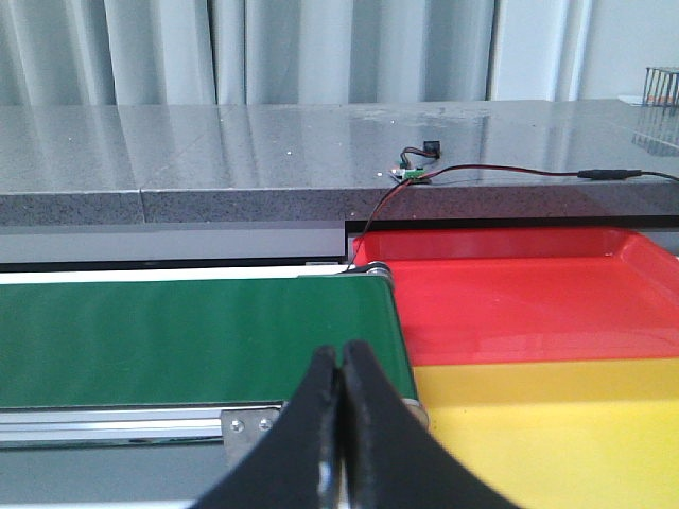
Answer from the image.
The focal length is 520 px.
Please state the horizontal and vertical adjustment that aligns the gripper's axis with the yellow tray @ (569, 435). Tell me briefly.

Shift 6.1 in right and 7.0 in down.

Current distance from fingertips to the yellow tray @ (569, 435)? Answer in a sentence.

The distance from the fingertips to the yellow tray is 12.0 in.

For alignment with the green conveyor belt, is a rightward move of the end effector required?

No

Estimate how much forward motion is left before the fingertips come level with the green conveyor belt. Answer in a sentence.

For the fingertips to be even with the green conveyor belt, the arm must advance 8.1 in.

